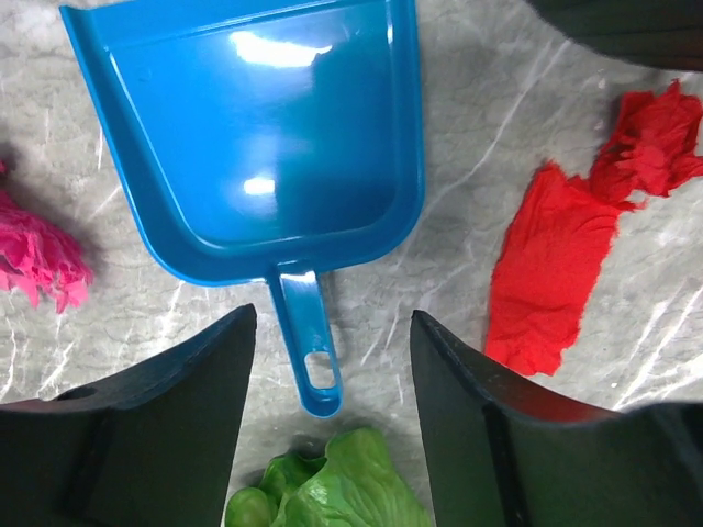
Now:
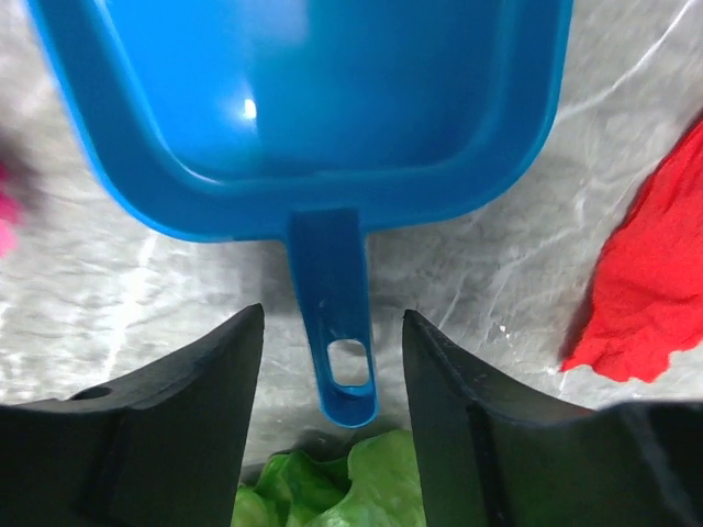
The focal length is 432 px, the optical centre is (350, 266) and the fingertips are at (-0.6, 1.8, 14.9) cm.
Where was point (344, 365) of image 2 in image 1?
[317, 372]
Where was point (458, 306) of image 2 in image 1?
[398, 325]
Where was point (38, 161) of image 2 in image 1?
[103, 241]
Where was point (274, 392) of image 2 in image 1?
[270, 403]
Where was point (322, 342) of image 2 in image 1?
[300, 355]
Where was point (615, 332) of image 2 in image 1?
[510, 335]
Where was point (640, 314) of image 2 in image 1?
[525, 321]
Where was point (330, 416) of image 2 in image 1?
[308, 411]
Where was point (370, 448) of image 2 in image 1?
[344, 439]
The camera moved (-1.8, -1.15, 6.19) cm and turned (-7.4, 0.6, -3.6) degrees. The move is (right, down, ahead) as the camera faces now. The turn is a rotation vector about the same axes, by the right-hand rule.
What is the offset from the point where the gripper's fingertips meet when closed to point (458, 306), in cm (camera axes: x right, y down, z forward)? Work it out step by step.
Match in image 1: (398, 325)
Lens distortion: small
Corrected for the turn = (398, 325) rotated by (7.4, -0.6, 3.6) degrees = (391, 272)
Shift in x = 391 - 458 = -67 px
Pixels from centre = 391 - 350 = 41 px
Depth = (focal length * move right - pixels from centre * move ahead) / shift = (432 * (-1.8) - 41 * 6.19) / (-67) = (-777.6 - 253.79) / (-67) = -1031.39 / (-67) = 15.4 cm
Right of the camera = (x - centre x) * depth / focal length = (458 - 350) * 15.4 / 432 = 3.9 cm
Down from the camera = (y - centre y) * depth / focal length = (306 - 266) * 15.4 / 432 = 1.4 cm
From the fingertips = (right, down, depth) - fingertips = (3.9, 1.4, 15.4) - (-0.6, 1.8, 14.9) = (4.5, -0.4, 0.5) cm
Between the fingers? maybe
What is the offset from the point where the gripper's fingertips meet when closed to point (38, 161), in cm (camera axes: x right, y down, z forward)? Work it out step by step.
Match in image 1: (103, 241)
Lens distortion: small
Corrected for the turn = (103, 241) rotated by (7.4, -0.6, 3.6) degrees = (96, 168)
Shift in x = 96 - 38 = 58 px
Pixels from centre = 96 - 350 = -254 px
Depth = (focal length * move right - pixels from centre * move ahead) / shift = (432 * (-1.8) - (-254) * 6.19) / 58 = (-777.6 - (-1572.26)) / 58 = 794.66 / 58 = 13.7 cm
Right of the camera = (x - centre x) * depth / focal length = (38 - 350) * 13.7 / 432 = -9.9 cm
Down from the camera = (y - centre y) * depth / focal length = (161 - 266) * 13.7 / 432 = -3.3 cm
From the fingertips = (right, down, depth) - fingertips = (-9.9, -3.3, 13.7) - (-0.6, 1.8, 14.9) = (-9.3, -5.1, -1.2) cm
Between the fingers? no
